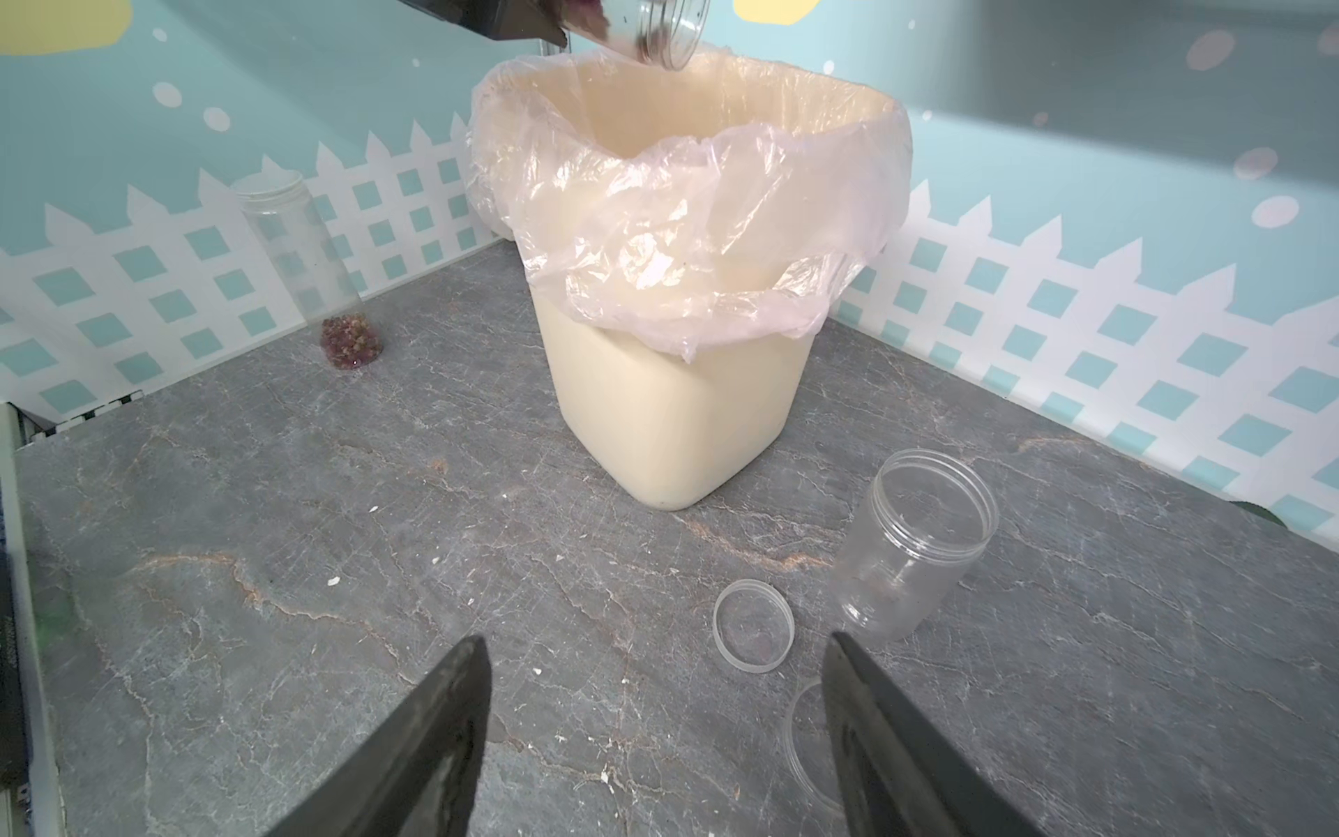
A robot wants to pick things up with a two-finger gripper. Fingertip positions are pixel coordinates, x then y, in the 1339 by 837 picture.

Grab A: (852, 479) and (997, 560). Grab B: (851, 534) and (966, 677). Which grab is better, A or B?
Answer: A

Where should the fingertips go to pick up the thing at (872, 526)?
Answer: [[849, 490], [985, 584]]

